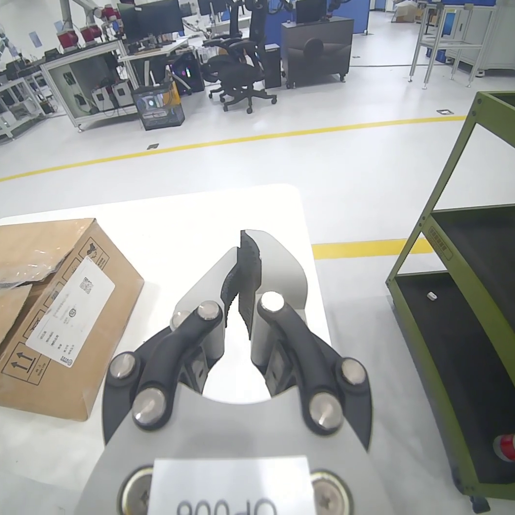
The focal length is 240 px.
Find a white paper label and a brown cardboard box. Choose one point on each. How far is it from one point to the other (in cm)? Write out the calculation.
White paper label: pixel (62, 331), depth ≈ 28.1 cm
Brown cardboard box: pixel (1, 278), depth ≈ 28.0 cm
Difference across the image ≈ 10.4 cm
Depth difference = 28.1 − 28.0 = 0.1 cm
Total distance = √(difference across the image² + depth difference²) = √(10.4² + 0.1²) = 10.4 cm
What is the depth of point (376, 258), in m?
1.087
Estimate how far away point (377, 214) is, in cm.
128.3
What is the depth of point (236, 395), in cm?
29.8
